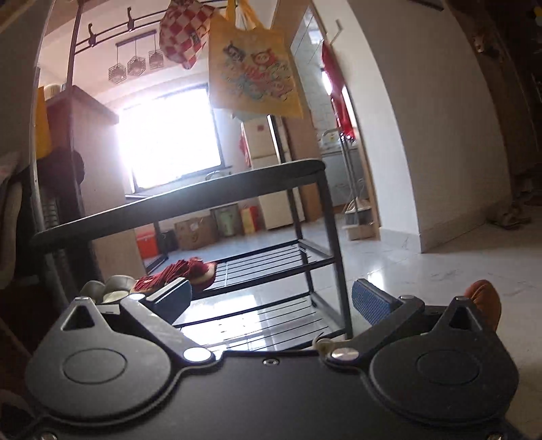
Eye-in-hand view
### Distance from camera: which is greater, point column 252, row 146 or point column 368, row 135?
Point column 252, row 146

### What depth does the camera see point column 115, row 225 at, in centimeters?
44.8 centimeters

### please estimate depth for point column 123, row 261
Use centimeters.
101.0 centimeters

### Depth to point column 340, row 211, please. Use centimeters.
281.1 centimeters

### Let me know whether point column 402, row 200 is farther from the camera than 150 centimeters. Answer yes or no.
No

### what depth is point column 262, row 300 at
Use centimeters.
104.6 centimeters

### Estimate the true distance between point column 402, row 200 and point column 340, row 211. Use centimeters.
168.5 centimeters

